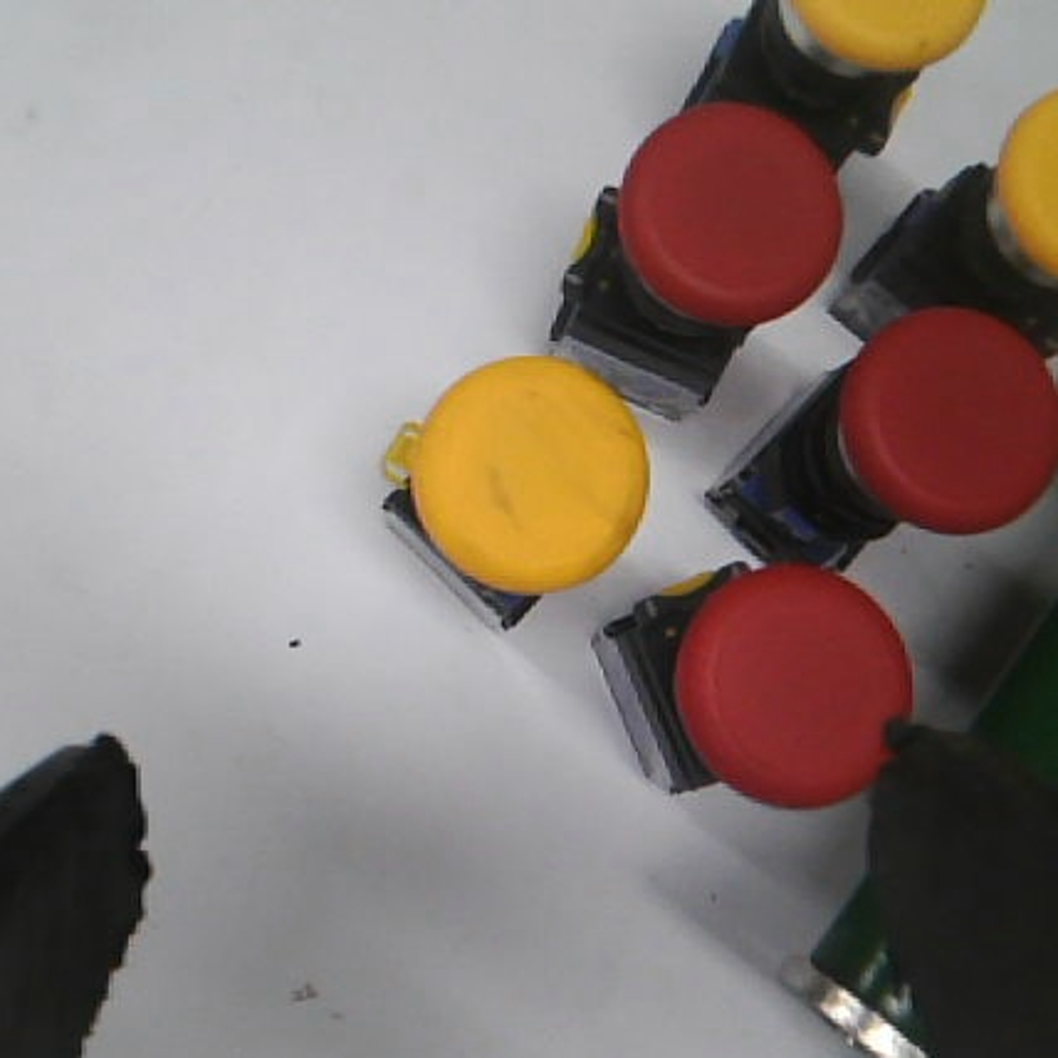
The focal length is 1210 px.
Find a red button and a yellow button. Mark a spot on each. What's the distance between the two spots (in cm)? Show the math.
Red button: pixel (732, 216), depth ≈ 20.5 cm
Yellow button: pixel (530, 468), depth ≈ 19.6 cm
Gap in the image plane ≈ 5.5 cm
Depth gap = 20.5 − 19.6 = 0.9 cm
Total distance = √(gap in the image plane² + depth gap²) = √(5.5² + 0.9²) = 5.6 cm
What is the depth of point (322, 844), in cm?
25.5
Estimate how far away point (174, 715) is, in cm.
25.3
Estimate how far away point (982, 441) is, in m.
0.205
